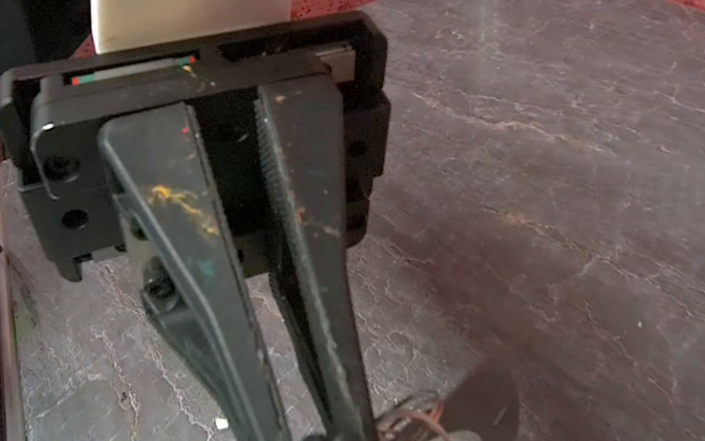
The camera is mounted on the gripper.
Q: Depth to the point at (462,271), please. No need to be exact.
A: I'd say 41 cm.
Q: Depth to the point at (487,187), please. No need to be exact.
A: I'd say 46 cm.
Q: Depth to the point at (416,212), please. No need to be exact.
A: I'd say 45 cm.
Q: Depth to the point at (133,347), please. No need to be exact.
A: I'd say 40 cm.
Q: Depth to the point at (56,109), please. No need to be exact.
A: I'd say 13 cm.
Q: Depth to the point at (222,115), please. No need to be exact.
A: I'd say 14 cm.
